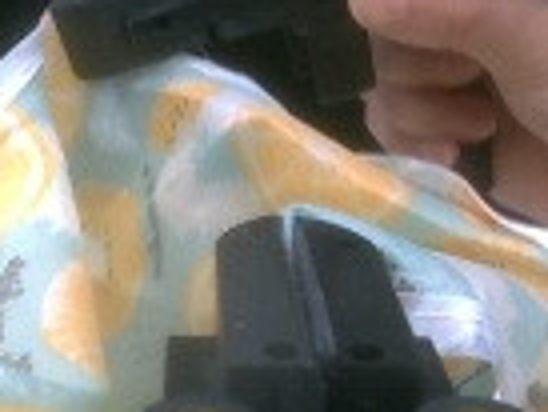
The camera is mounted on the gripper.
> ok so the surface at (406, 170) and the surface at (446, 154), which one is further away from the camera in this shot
the surface at (446, 154)
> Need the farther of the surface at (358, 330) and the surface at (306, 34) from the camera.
the surface at (306, 34)
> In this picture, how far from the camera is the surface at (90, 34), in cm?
23.7 cm
